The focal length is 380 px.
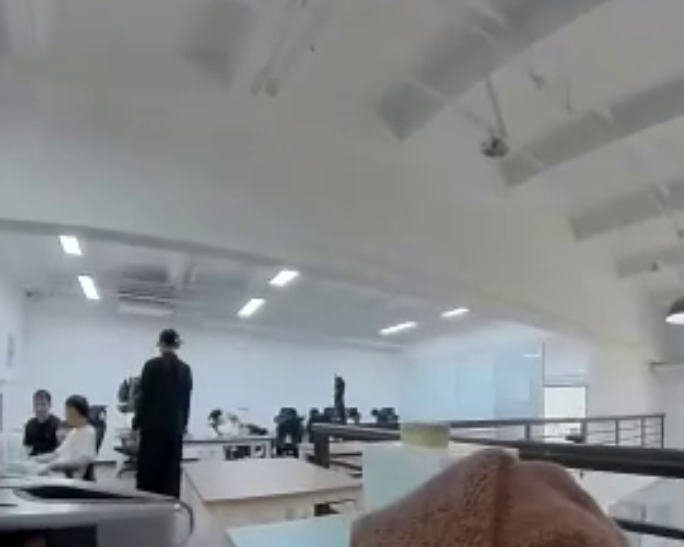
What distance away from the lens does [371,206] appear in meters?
3.57

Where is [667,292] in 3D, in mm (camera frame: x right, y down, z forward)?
(5364, -29, 5038)

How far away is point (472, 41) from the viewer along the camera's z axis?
2793mm

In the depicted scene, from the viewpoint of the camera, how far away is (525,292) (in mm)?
4294

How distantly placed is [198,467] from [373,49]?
316.7 cm

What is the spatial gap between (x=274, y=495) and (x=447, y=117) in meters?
3.38

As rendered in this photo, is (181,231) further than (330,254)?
No

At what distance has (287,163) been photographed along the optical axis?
10.851ft

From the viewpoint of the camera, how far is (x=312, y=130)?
11.491ft

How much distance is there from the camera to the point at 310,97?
3.50m

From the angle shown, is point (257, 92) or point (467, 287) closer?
point (257, 92)

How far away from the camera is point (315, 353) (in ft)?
22.22

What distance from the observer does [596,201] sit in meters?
4.41

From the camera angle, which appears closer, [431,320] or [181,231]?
[181,231]

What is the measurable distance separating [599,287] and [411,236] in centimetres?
342.5

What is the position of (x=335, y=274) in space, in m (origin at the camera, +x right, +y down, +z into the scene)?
(-0.053, 0.008, 3.320)

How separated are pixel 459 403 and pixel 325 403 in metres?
2.32
